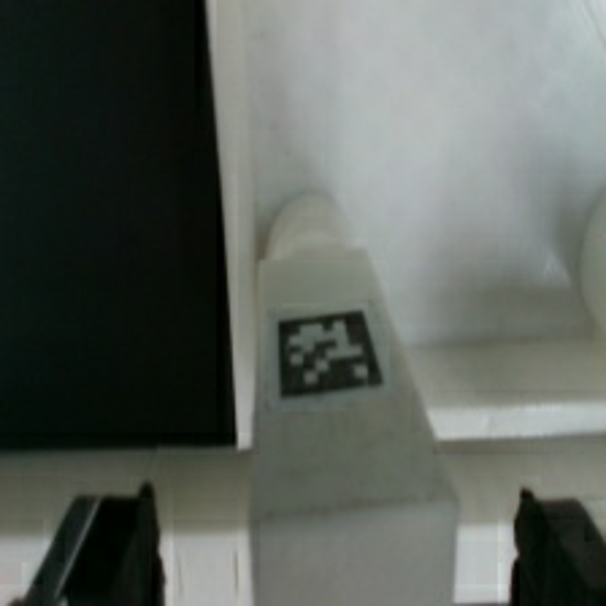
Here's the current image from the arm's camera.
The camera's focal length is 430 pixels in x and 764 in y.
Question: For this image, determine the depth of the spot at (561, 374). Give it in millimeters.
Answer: 145 mm

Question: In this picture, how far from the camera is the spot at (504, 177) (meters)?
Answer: 0.146 m

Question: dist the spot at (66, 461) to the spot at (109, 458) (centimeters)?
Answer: 1.7 cm

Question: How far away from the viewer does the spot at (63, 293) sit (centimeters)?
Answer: 15.3 cm

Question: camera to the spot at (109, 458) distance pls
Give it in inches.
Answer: 6.5 in

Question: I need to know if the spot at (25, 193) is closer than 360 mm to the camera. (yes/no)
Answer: yes

